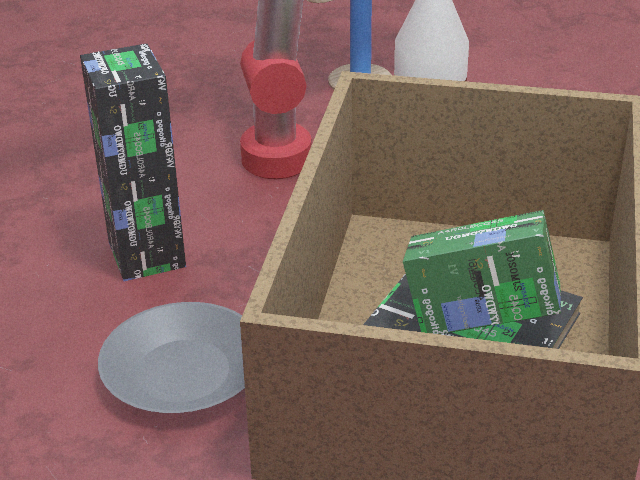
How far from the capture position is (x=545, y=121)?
1.134m

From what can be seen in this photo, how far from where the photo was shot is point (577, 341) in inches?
42.30

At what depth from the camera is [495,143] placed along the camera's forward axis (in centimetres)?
116.0

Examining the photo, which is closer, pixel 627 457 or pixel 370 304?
pixel 627 457

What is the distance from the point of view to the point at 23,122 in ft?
4.684

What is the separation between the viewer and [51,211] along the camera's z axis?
126.8cm

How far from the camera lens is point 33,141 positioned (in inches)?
54.73

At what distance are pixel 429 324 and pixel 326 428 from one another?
0.565 ft

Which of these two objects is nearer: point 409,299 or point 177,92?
point 409,299

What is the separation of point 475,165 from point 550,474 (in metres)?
0.400

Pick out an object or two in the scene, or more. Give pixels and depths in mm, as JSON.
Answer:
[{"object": "plate", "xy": [175, 358], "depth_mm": 1063}]

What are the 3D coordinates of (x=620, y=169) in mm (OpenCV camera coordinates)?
(301, -71, 1148)

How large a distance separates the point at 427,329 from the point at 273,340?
0.707ft

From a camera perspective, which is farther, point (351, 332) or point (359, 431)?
point (359, 431)

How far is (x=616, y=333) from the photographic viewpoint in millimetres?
1001

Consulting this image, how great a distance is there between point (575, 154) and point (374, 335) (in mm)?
414

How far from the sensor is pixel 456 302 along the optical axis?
1008 mm

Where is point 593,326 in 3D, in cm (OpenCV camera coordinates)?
(26.1, 8.2, 109.1)
